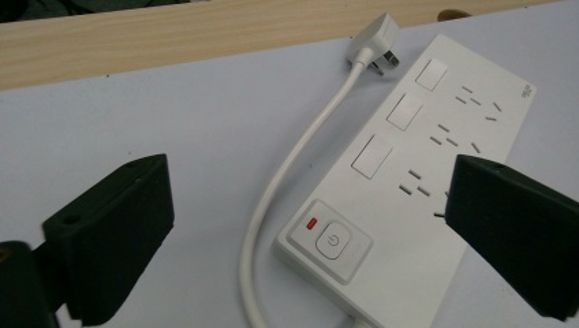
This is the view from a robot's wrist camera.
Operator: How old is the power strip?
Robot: I can't tell its age from the photo.
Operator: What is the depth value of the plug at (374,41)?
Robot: Maybe 212 mm.
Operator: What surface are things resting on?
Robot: A pale, whitish tabletop
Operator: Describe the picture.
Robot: A white power strip with its cord and plug lies on a pale surface, with dark gripper fingers at both sides of the view.
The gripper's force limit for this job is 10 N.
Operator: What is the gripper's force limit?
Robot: The gripper's force limit is 10 N.
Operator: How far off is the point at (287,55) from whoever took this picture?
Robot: The camera is 240 mm from the point at (287,55).
